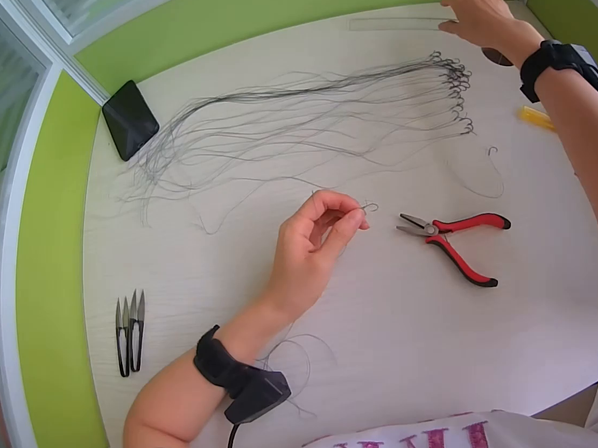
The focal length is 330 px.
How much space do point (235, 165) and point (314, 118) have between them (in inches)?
4.45

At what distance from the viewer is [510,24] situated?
244mm

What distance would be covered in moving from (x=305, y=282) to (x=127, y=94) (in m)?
0.474

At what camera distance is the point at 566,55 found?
0.660 ft

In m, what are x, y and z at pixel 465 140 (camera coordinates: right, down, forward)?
(0.192, -0.100, 0.344)

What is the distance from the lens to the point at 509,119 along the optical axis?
1.109ft

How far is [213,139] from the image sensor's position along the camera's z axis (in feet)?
1.384

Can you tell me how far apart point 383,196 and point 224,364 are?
0.764ft

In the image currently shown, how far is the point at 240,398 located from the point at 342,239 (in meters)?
0.183

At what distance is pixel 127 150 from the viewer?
1.499 feet

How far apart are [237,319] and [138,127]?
352 mm

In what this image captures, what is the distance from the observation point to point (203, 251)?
37.8 cm

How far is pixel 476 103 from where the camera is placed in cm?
35.4

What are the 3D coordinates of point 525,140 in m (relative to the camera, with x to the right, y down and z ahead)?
(0.272, -0.104, 0.326)

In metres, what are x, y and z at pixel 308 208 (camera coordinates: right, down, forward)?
(0.008, -0.013, 0.281)

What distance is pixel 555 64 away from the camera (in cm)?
20.2

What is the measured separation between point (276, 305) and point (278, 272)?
3.0 centimetres

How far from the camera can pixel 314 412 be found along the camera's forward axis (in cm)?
29.7
